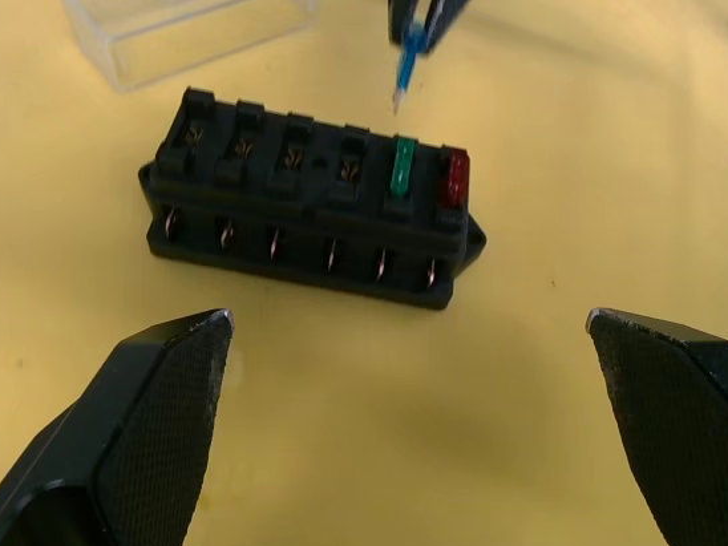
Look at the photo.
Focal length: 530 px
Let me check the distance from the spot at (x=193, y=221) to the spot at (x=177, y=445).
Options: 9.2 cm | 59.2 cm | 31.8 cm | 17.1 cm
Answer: 9.2 cm
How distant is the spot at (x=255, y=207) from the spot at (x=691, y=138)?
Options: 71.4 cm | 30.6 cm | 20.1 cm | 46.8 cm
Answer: 20.1 cm
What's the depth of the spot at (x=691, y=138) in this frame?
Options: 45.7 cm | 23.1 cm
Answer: 23.1 cm
